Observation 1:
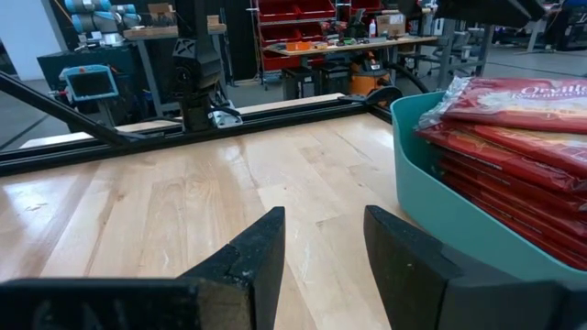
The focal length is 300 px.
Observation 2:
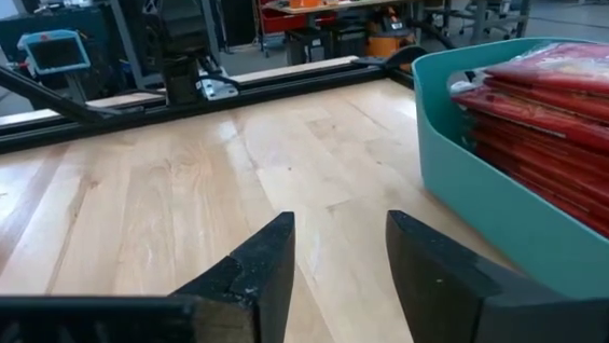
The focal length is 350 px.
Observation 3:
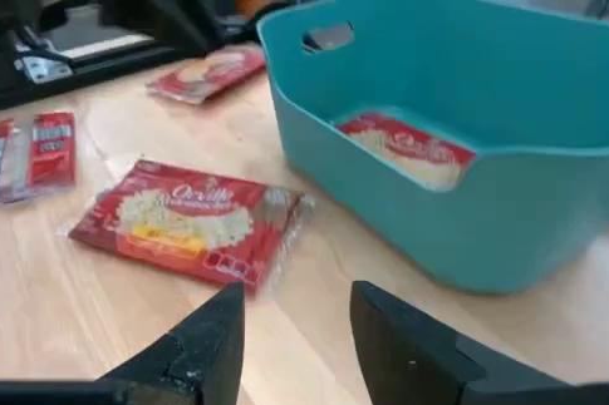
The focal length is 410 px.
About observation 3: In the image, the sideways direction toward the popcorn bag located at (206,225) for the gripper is left.
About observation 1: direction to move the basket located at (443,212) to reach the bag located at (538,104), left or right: right
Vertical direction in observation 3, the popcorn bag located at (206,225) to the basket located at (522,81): up.
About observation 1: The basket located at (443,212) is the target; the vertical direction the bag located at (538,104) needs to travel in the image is down.
